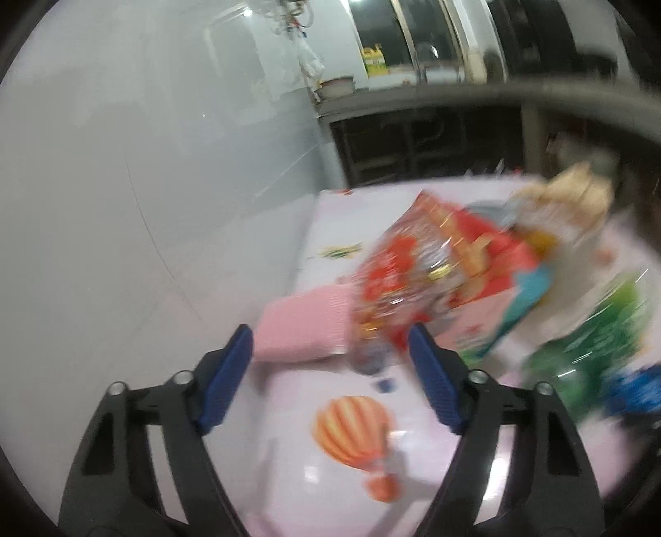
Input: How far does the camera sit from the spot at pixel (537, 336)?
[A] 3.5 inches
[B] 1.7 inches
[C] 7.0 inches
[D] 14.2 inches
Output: C
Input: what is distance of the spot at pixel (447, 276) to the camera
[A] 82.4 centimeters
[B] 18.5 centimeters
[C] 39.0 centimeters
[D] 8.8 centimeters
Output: B
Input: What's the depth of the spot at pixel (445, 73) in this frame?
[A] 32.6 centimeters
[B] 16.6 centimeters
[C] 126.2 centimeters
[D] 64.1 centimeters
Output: C
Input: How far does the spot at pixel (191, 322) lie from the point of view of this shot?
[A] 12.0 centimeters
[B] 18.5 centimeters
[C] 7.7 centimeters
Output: B
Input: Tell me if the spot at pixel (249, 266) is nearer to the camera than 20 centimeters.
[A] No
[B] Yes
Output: A
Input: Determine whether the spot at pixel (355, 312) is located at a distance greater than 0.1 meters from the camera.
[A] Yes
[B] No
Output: A
